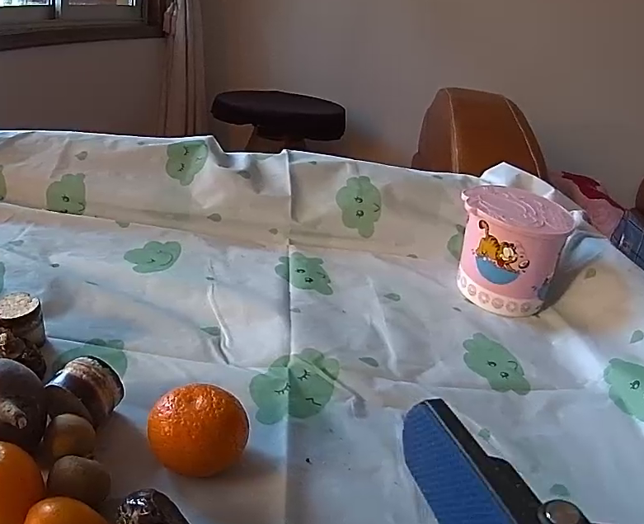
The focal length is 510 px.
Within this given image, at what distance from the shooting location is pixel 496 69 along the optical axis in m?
2.249

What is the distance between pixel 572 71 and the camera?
214.9cm

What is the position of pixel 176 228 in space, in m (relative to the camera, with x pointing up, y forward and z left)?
(0.031, 0.452, 0.134)

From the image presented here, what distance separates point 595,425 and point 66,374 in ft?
1.047

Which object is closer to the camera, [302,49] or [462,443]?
[462,443]

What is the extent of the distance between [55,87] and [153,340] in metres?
1.716

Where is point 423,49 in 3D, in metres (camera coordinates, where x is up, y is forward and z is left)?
(1.011, 2.291, -0.538)

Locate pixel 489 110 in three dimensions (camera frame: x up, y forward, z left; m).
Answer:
(0.439, 1.419, -0.520)

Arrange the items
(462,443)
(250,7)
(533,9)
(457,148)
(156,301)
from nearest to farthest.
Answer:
(462,443) → (156,301) → (457,148) → (533,9) → (250,7)

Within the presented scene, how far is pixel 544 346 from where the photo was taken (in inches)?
14.74

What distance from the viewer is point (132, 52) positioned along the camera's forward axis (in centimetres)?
201.3

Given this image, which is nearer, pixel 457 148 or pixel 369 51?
pixel 457 148

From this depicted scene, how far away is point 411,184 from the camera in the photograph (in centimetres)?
50.9

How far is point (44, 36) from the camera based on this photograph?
1.474m

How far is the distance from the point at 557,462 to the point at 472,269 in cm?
19.1

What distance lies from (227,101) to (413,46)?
38.01 inches

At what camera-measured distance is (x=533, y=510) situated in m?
0.075

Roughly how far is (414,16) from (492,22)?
39.0cm

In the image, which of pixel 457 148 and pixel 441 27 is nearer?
pixel 457 148

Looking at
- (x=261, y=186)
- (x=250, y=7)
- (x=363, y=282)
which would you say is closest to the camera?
(x=363, y=282)

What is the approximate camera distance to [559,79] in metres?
2.186

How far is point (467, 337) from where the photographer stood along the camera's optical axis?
0.371 metres

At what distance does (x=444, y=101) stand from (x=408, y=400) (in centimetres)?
143.7
